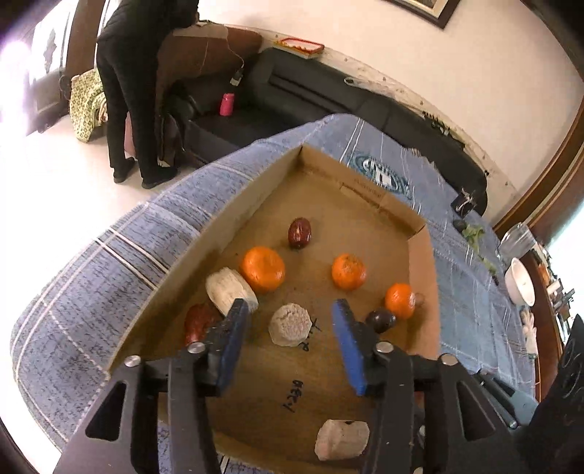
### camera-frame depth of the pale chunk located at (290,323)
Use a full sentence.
From the lens, the pale chunk located at (290,323) is about 5.6 inches away.

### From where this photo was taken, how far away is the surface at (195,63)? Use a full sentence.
The camera is separated from the surface at (195,63) by 36.0 inches.

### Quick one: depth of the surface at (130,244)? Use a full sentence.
The distance between the lens and the surface at (130,244) is 5.5 inches.

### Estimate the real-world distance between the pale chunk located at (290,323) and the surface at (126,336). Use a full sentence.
Taking depth into account, the pale chunk located at (290,323) and the surface at (126,336) are 4.0 inches apart.

